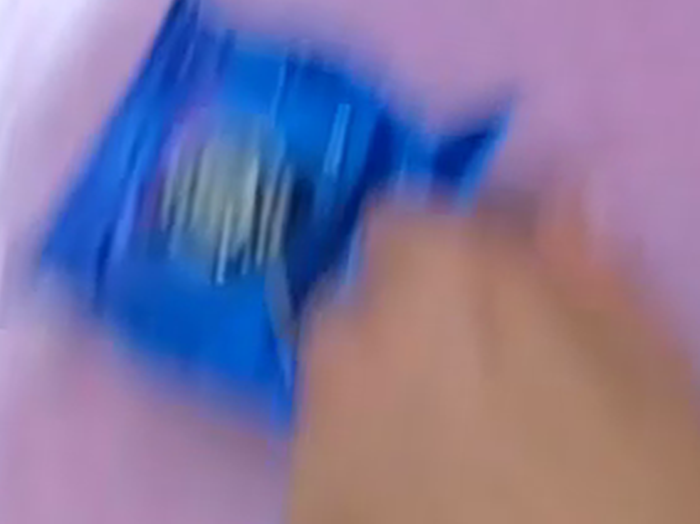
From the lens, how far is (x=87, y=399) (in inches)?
14.73

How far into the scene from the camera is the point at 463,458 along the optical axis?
248mm

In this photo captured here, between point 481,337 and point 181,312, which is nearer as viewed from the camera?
point 481,337

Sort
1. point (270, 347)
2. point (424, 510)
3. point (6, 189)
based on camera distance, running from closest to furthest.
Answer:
point (424, 510) < point (270, 347) < point (6, 189)

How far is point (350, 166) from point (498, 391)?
3.60 inches

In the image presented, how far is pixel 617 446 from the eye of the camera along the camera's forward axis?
0.820 feet

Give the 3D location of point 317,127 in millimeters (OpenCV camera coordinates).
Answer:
(-7, -29, 333)

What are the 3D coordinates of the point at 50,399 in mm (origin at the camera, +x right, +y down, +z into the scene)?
(-72, 33, 375)

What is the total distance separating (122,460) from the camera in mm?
372

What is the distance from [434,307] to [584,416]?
0.105 ft

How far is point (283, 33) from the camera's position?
0.35 meters

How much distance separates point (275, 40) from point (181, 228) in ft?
0.16

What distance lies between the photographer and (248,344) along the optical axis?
1.072ft

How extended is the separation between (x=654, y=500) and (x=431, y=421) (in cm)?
3.7

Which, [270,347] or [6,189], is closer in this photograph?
[270,347]

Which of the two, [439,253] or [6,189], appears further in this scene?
[6,189]

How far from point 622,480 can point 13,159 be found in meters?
0.19

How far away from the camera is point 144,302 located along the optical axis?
1.089 feet

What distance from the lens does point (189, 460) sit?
36.9 cm

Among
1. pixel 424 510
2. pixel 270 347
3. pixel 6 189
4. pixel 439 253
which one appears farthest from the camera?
pixel 6 189

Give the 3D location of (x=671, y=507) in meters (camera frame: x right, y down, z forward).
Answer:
(0.051, 0.039, 0.247)

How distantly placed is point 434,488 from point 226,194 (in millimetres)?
104

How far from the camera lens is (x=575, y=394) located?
0.830ft
